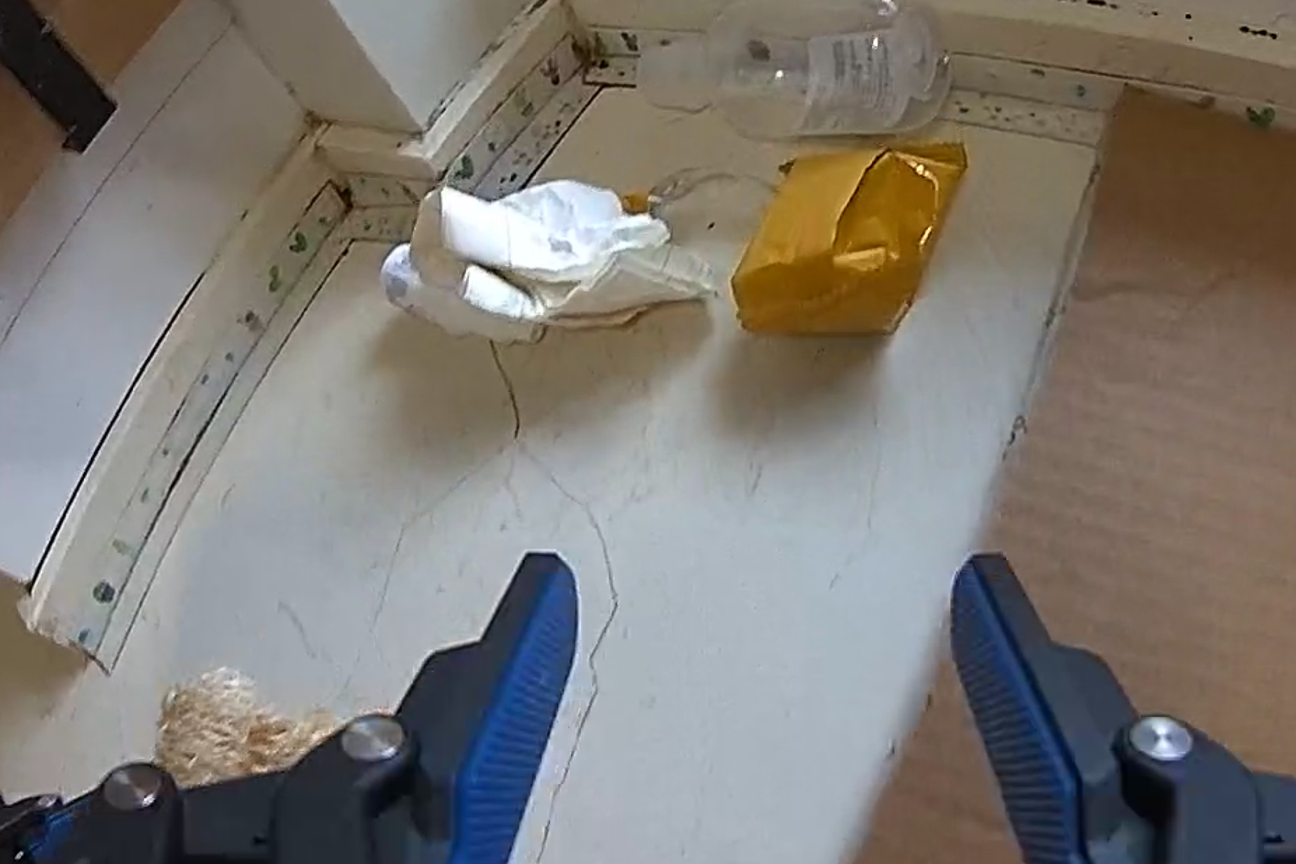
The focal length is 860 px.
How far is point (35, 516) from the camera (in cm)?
26.6
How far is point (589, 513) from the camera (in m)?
0.261
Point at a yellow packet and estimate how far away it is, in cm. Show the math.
Position in the image: (841, 247)
Opposite edges: (805, 333), (879, 146)
Apparent span = sqrt((879 - 805)**2 + (333 - 146)**2) = 201 px
Physical span ~ 6.3 cm
Depth = focal length * physical span / apparent span = 860 * 6.3 / 201 = 27.0 cm
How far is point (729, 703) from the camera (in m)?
0.219
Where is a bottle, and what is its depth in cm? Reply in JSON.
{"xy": [865, 63], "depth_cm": 30.5}
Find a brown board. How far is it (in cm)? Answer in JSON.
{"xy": [1268, 486], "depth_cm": 20.0}
